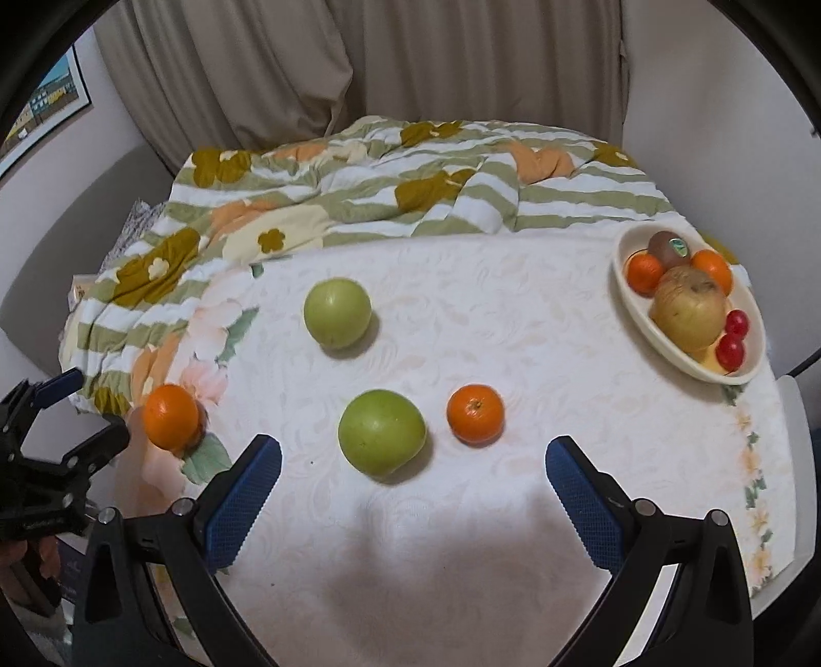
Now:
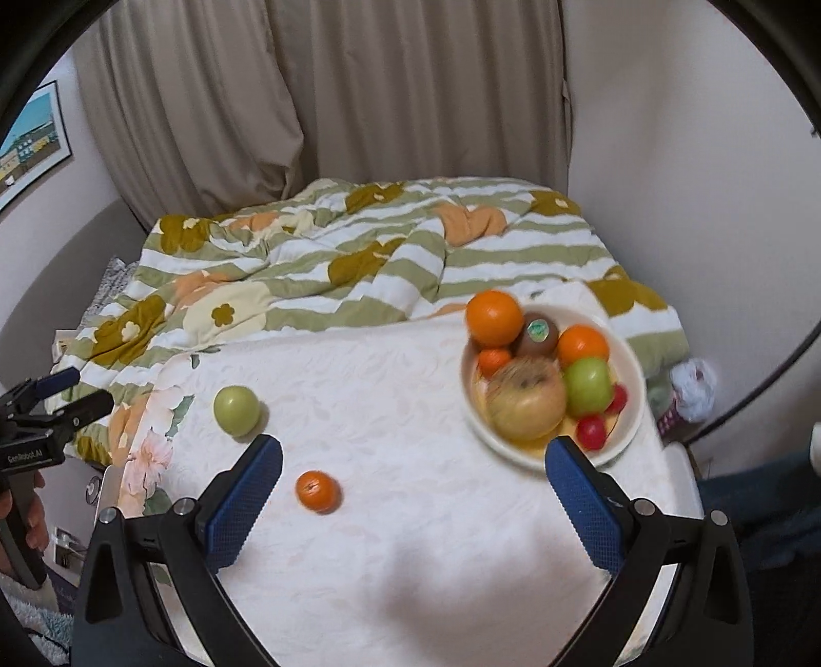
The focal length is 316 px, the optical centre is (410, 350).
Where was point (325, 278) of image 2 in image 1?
[392, 202]
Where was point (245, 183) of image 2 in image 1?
[286, 118]
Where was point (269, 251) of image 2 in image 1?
[321, 178]
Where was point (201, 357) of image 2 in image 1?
[266, 265]
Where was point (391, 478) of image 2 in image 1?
[562, 394]
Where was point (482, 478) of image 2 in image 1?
[652, 394]
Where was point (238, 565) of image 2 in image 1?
[344, 537]
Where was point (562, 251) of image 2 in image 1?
[631, 199]
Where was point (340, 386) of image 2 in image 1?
[475, 287]
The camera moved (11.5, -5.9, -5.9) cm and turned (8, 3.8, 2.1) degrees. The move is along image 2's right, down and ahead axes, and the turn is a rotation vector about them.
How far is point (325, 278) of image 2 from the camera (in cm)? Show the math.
Same point in image 1: (392, 202)
Lens distortion: too large to triangulate
Depth ≈ 74.4 cm
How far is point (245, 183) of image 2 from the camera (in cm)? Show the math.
Same point in image 1: (286, 118)
Lens distortion: too large to triangulate
Depth ≈ 109.6 cm
